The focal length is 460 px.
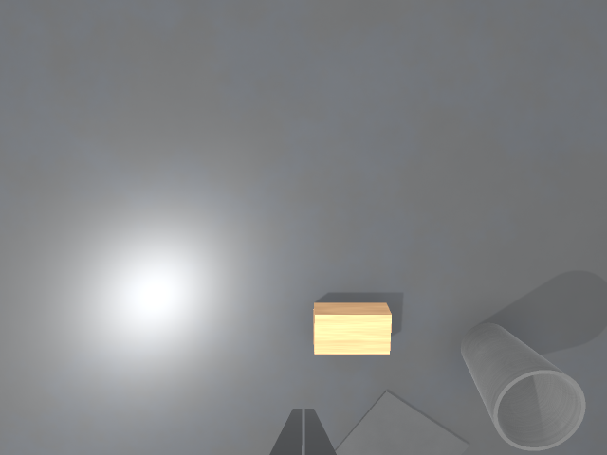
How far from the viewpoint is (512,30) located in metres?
0.357

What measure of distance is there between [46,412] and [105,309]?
0.123 meters

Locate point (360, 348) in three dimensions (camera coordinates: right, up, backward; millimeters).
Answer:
(49, -104, -391)

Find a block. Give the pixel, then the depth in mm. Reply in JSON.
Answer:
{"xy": [352, 328], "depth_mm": 387}

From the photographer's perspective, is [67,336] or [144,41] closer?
[144,41]

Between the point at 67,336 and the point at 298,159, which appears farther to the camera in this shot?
the point at 67,336

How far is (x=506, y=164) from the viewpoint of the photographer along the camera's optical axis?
0.381m

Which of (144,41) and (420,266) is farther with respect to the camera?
(420,266)

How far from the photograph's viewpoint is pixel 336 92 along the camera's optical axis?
14.42 inches

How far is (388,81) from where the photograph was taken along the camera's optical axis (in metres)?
0.365

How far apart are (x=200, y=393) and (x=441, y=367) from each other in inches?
8.90

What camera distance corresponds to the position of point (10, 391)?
0.426 m

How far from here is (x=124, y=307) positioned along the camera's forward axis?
0.407 meters

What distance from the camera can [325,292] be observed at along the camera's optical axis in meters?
0.406

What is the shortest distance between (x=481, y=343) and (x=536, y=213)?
12.1 centimetres

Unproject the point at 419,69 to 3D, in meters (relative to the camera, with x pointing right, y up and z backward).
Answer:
(0.092, 0.125, -0.363)

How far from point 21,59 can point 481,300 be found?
1.417 ft

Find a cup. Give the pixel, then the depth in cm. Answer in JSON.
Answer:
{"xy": [530, 400], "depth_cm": 37.1}

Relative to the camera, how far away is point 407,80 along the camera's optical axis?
36.5cm
